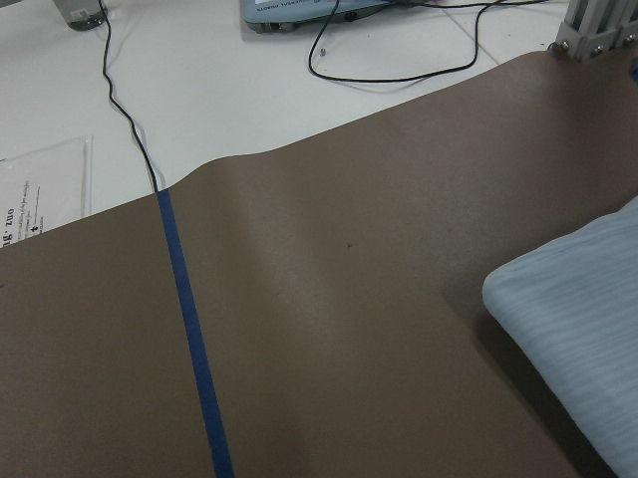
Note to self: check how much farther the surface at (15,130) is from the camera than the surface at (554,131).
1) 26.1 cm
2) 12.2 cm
1
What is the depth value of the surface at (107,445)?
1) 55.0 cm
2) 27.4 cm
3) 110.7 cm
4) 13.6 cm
2
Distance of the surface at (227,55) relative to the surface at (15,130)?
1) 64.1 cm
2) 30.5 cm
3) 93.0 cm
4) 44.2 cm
2
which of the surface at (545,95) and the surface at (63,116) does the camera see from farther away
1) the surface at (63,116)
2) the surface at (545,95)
1
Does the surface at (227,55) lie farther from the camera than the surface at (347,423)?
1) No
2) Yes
2
